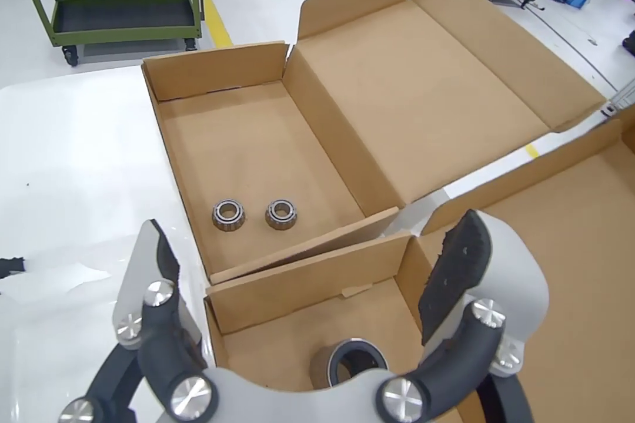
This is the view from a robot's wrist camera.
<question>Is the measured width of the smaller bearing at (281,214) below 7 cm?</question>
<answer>Yes.</answer>
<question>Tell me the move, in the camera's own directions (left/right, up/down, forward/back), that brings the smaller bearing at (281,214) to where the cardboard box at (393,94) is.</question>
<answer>Right: 14.5 cm, then up: 15.8 cm, then forward: 2.2 cm.</answer>
